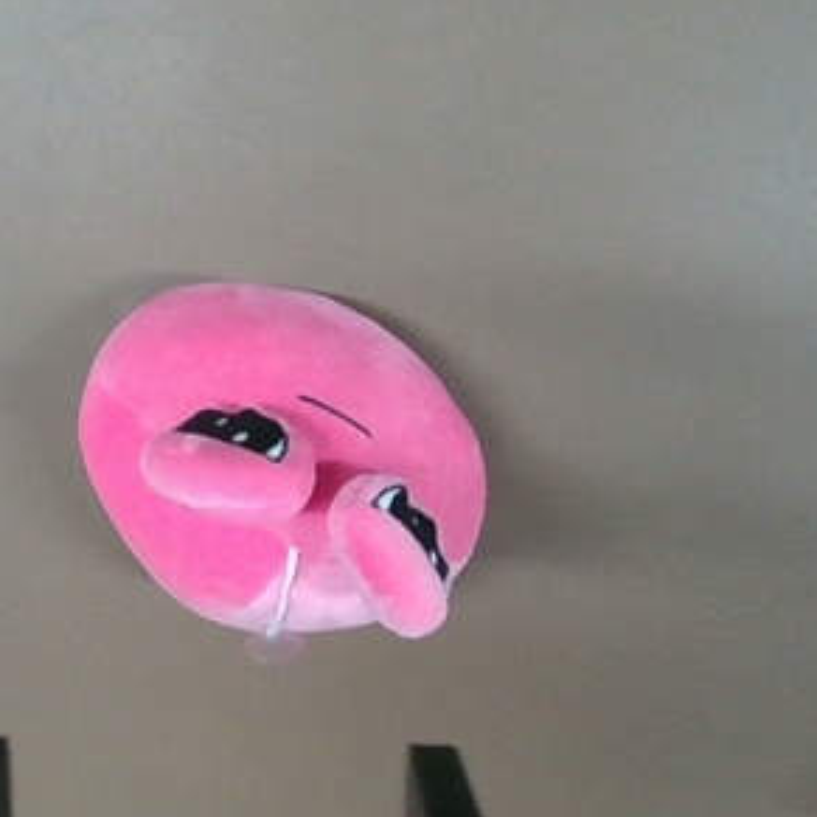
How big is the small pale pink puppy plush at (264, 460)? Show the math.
Real size ≈ 17.7 cm
Endpoints: (85, 460), (481, 460)
Size in pixels = 481 - 85 = 396 px
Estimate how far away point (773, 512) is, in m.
0.551
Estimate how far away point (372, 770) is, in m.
0.596
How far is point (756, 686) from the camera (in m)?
0.574
